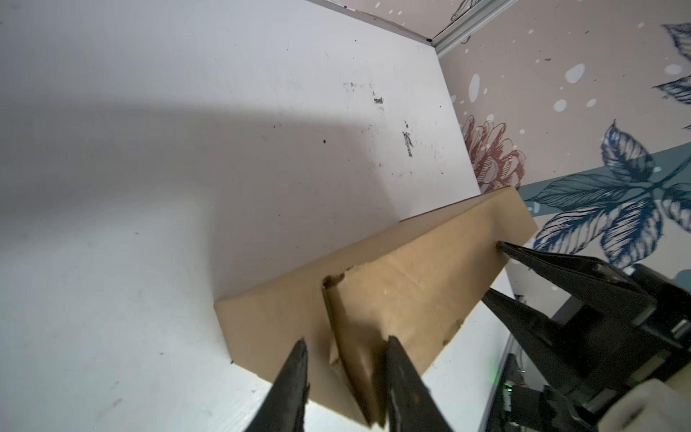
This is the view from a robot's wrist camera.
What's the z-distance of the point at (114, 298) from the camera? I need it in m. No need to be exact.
Estimated at 0.16 meters.
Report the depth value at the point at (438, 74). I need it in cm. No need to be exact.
62 centimeters from the camera.
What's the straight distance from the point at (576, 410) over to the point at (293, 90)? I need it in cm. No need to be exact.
I get 37 centimeters.
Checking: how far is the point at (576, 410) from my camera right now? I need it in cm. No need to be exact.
I'd say 17 centimeters.
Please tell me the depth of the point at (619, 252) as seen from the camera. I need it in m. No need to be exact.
Approximately 0.55 meters.
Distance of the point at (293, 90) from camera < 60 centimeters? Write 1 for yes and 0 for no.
1
